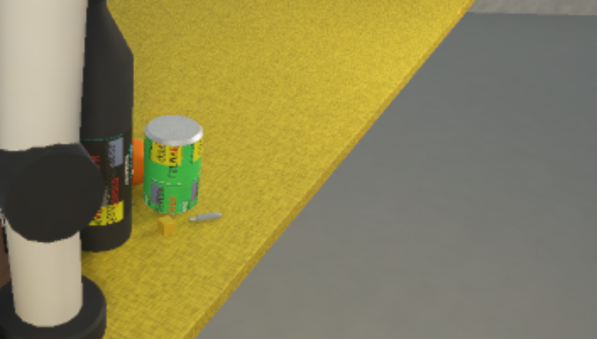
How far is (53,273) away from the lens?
27.12 inches

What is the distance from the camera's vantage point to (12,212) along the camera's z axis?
0.612 metres

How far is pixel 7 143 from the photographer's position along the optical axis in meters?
0.619

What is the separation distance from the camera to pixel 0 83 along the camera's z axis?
0.601 meters

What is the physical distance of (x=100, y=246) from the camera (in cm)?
88.2

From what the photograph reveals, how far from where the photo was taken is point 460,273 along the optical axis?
2419mm

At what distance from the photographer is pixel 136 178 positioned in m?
0.995
